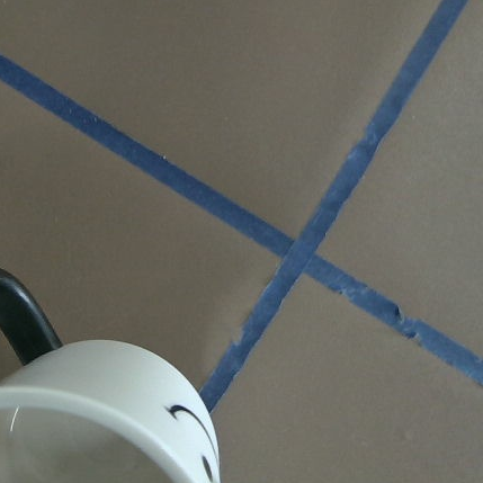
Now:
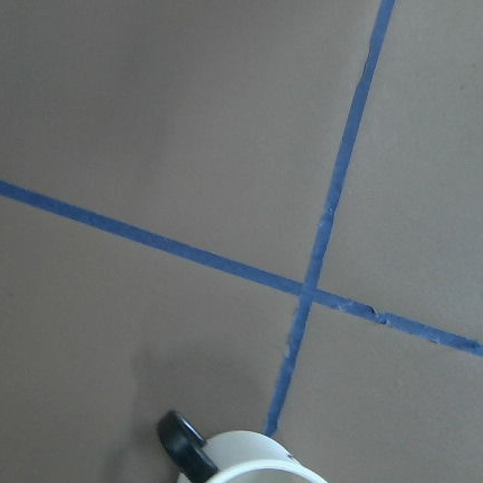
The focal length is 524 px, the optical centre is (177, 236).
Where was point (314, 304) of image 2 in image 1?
[304, 277]
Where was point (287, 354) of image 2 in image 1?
[238, 341]
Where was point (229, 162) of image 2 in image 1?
[227, 19]
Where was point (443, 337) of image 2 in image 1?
out of view
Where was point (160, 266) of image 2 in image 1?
[75, 157]
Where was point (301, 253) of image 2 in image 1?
[304, 192]
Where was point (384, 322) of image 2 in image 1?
[411, 335]
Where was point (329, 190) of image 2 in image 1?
[379, 102]
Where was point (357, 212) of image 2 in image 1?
[416, 148]
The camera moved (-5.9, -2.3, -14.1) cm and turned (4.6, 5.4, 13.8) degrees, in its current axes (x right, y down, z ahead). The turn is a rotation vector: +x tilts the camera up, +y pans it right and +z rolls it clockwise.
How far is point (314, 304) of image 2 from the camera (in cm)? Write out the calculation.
Match in image 1: (304, 277)
Lens distortion: small
Corrected for the turn = (304, 277) rotated by (-4.6, -5.4, -13.8) degrees = (265, 293)
Shift in x = 265 - 314 = -49 px
Pixels from centre = 265 - 177 = 88 px
Depth = (focal length * move right - pixels from centre * move ahead) / shift = (524 * (-5.9) - 88 * (-14.1)) / (-49) = (-3091.6 - (-1240.8)) / (-49) = -1850.8 / (-49) = 37.8 cm
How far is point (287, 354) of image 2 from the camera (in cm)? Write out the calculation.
Match in image 1: (238, 341)
Lens distortion: small
Corrected for the turn = (238, 341) rotated by (-4.6, -5.4, -13.8) degrees = (218, 372)
Shift in x = 218 - 287 = -69 px
Pixels from centre = 218 - 177 = 41 px
Depth = (focal length * move right - pixels from centre * move ahead) / shift = (524 * (-5.9) - 41 * (-14.1)) / (-69) = (-3091.6 - (-578.1)) / (-69) = -2513.5 / (-69) = 36.4 cm
